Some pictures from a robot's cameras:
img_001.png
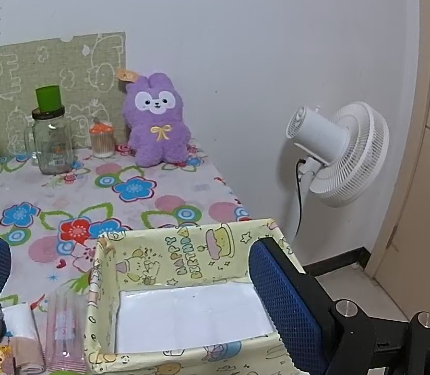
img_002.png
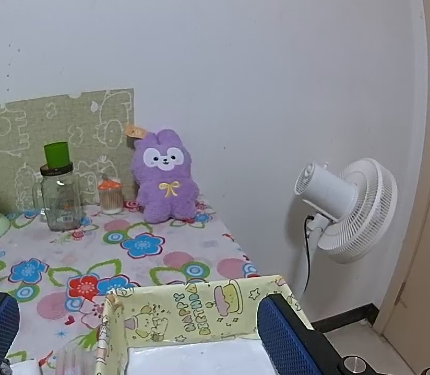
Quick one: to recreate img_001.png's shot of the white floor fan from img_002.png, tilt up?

no

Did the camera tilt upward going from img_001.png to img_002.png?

yes

